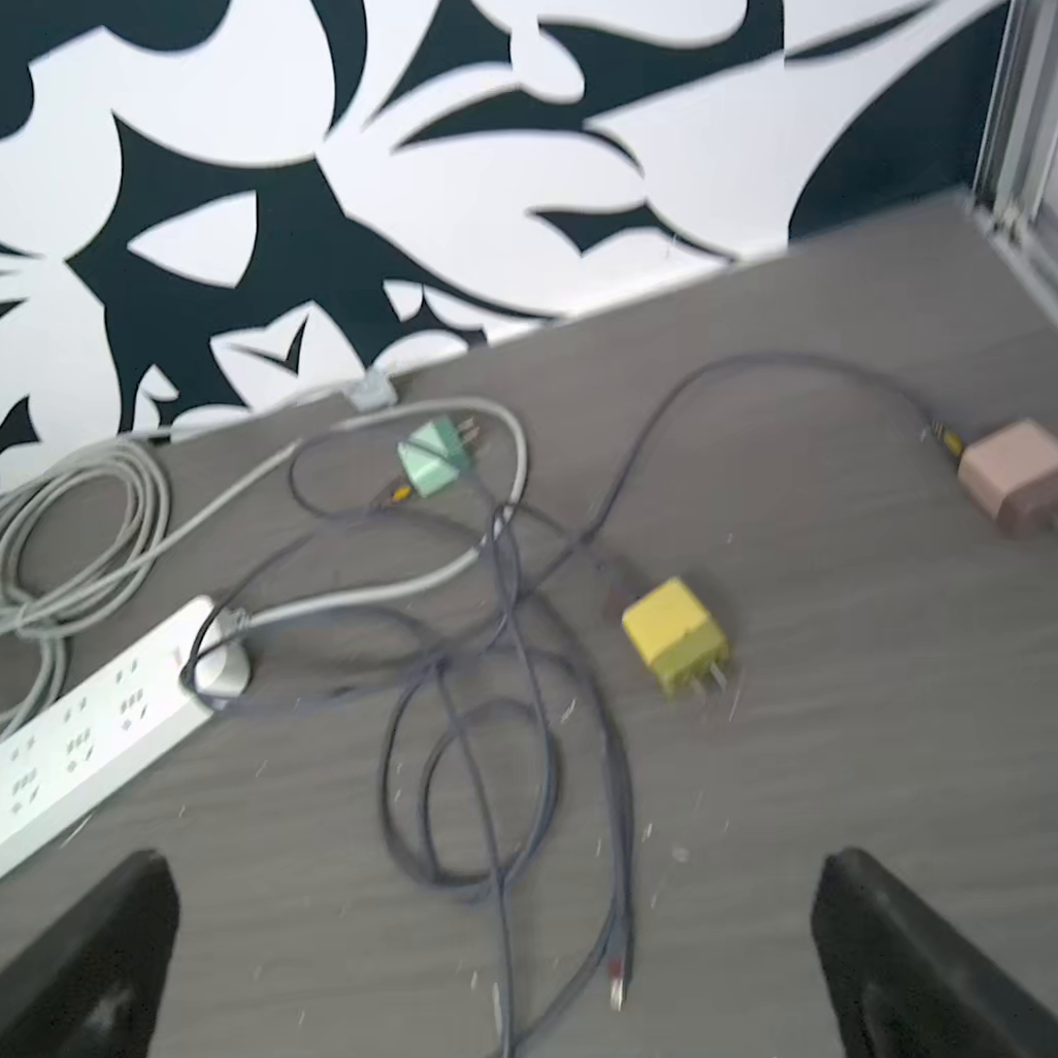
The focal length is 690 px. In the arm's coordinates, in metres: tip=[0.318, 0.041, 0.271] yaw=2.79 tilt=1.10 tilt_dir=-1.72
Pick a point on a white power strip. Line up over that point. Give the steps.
White power strip: at (101, 734)
Going straight down, the gripper lands at: (746, 957)
Offset right in the image ≈ -0.368 m
Offset up in the image ≈ 0.113 m
Image right, in the arm's axes = (cos(yaw), sin(yaw)) = (cos(2.79), sin(2.79)) = (-0.939, 0.344)
Image up, in the arm's axes = (-sin(yaw), cos(yaw)) = (-0.344, -0.939)
Move = offset right × image right + offset up × image up = -0.368 × (-0.939, 0.344) + 0.113 × (-0.344, -0.939) = (0.307, -0.233) m
New position = tip + move = (0.318, 0.041) + (0.307, -0.233) = (0.625, -0.192) m
Distance to move = √(0.307² + (-0.233)²) = 0.385 m
Already lined up (within 0.02 m)? 0.385 ≥ 0.02, so no
